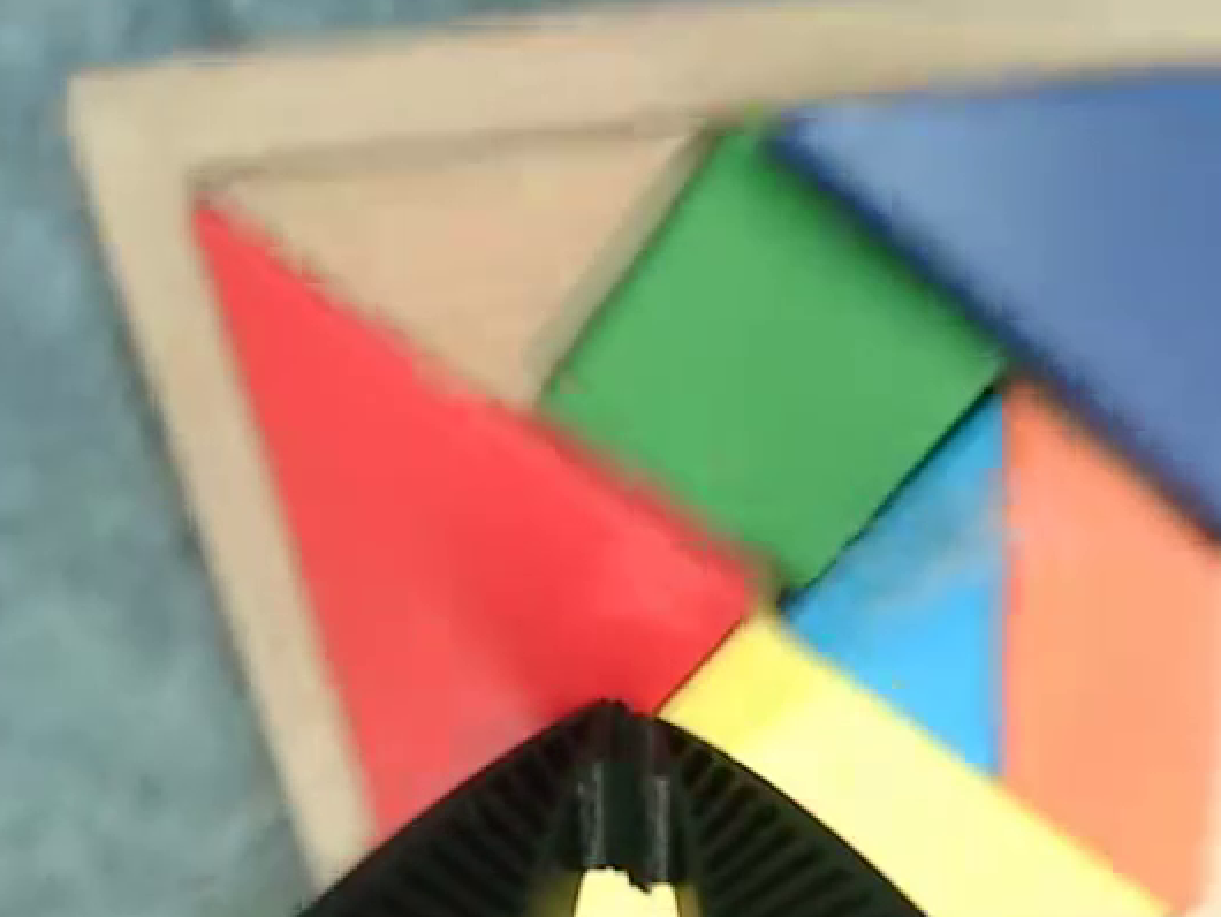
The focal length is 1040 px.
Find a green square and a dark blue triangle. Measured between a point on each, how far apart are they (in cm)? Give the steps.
Green square: pixel (775, 415), depth ≈ 10.8 cm
Dark blue triangle: pixel (1086, 231), depth ≈ 9.9 cm
Offset across the image ≈ 3.3 cm
Depth offset = 10.8 - 9.9 = 0.9 cm
Total distance = √(offset across the image² + depth offset²) = √(3.3² + 0.9²) = 3.4 cm
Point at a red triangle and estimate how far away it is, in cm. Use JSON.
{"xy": [452, 565], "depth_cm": 11.3}
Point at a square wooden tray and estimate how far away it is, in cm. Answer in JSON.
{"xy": [671, 47], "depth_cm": 9.9}
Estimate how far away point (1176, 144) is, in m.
0.098
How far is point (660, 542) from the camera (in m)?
0.111
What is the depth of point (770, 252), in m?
0.102
